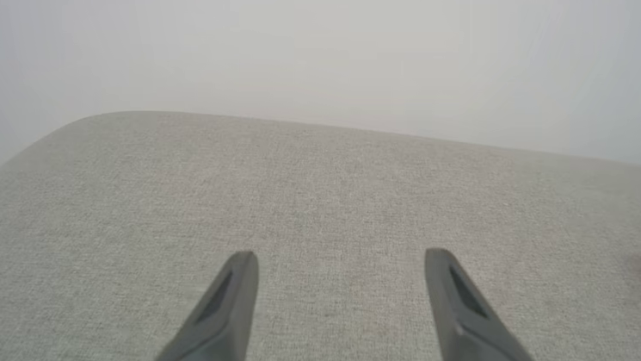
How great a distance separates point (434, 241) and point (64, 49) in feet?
2.085

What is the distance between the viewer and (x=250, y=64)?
0.652m

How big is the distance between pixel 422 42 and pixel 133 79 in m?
0.438

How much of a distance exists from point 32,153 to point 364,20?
43.7cm

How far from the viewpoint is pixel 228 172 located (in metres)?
0.373

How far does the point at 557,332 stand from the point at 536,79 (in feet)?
1.647

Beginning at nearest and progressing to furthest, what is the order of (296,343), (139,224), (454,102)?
(296,343)
(139,224)
(454,102)

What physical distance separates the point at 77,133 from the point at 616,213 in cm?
53.4

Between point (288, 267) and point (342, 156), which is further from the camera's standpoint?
point (342, 156)

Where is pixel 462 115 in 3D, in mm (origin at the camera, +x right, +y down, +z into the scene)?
(224, -103, 664)

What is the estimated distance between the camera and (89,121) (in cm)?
49.3

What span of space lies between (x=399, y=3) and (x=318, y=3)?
0.112 m

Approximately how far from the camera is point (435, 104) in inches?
25.94

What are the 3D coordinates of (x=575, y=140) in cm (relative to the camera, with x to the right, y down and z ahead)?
(41.8, -6.7, 66.9)

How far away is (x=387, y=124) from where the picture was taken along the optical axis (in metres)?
0.677

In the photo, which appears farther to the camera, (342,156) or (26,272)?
(342,156)

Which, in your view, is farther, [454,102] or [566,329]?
[454,102]

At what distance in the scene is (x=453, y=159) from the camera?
0.431 metres

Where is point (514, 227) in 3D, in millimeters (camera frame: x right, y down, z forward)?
(152, 36, 318)

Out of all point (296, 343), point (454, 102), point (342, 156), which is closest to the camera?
point (296, 343)

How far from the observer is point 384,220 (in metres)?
0.317

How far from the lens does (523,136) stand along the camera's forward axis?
672 mm

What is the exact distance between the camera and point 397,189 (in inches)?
14.10
